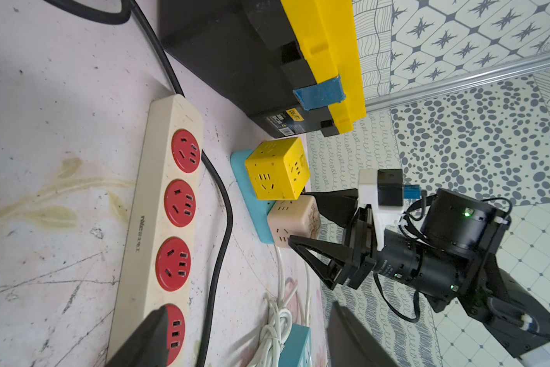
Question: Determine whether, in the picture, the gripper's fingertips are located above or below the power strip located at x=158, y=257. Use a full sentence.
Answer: The gripper's fingertips appear below the power strip located at x=158, y=257 in the picture.

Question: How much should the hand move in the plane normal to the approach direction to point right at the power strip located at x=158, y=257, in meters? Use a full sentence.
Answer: To center the power strip located at x=158, y=257 on the tool axis, the gripper moves 0.066 m left and 0.045 m down.

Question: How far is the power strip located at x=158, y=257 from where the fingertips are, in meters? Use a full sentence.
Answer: The power strip located at x=158, y=257 lies roughly 0.113 m from the fingertips.

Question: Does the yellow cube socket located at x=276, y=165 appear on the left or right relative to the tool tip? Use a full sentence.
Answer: The lateral correction needed for the yellow cube socket located at x=276, y=165 is to the right.

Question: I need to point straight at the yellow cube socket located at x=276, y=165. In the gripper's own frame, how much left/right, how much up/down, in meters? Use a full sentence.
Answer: In the gripper's frame, pointing the fingers straight at the yellow cube socket located at x=276, y=165 calls for a shift of 0.033 m right and 0.043 m down.

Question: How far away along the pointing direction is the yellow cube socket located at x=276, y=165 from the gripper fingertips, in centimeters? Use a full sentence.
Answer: The forward distance from the fingertips along the approach axis to the yellow cube socket located at x=276, y=165 is 22.4 cm.

